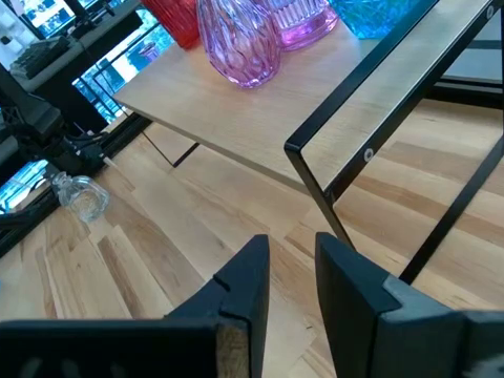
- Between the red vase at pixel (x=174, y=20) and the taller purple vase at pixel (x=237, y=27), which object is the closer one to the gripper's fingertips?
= taller purple vase
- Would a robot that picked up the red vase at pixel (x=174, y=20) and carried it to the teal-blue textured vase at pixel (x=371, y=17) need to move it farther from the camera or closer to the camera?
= closer
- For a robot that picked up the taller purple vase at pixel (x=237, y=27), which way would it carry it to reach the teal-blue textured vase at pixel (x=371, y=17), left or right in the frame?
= right
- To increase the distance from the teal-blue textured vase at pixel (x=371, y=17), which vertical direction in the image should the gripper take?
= down
